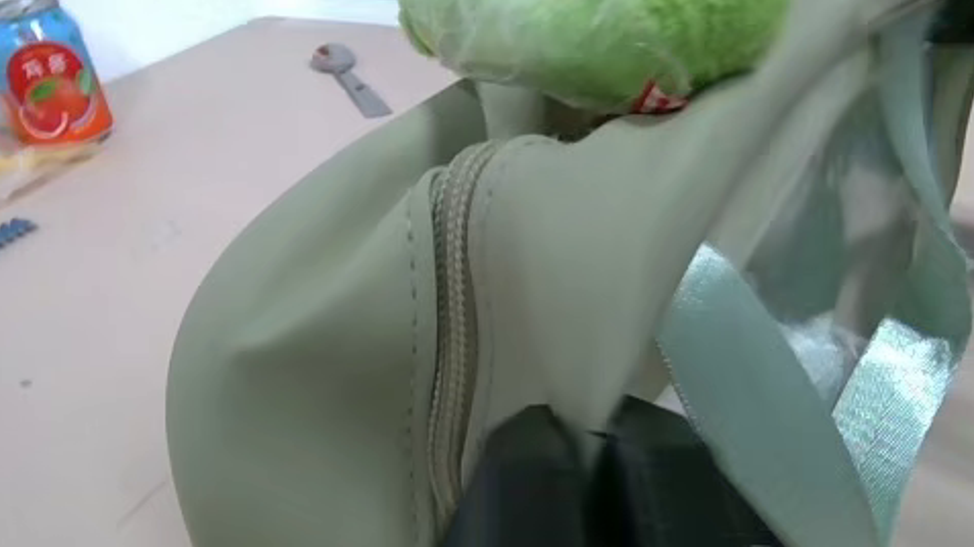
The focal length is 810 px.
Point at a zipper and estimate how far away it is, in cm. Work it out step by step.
Location: (452, 199)
Edges: (432, 487), (469, 148)
Size in pixels = sqrt((469 - 432)^2 + (487 - 148)^2) = 341 px
Actual size: about 4.9 cm
Depth = focal length * actual size / size in pixels = 810 * 4.9 / 341 = 11.6 cm
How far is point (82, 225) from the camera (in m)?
0.445
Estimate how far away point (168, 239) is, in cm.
42.5
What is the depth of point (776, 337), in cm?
11.8
